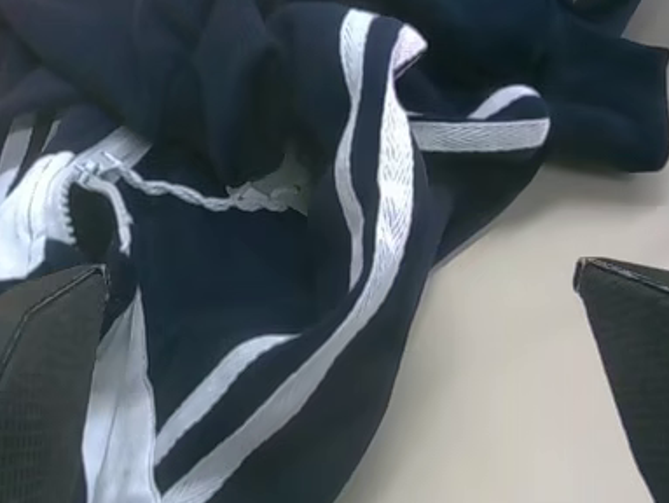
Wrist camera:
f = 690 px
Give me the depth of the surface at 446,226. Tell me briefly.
24.1 centimetres from the camera.

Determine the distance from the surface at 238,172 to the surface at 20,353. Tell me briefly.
Roughly 19.4 centimetres.

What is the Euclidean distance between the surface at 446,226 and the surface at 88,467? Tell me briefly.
Estimated: 13.8 centimetres.

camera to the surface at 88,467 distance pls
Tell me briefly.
About 18.6 centimetres from the camera.

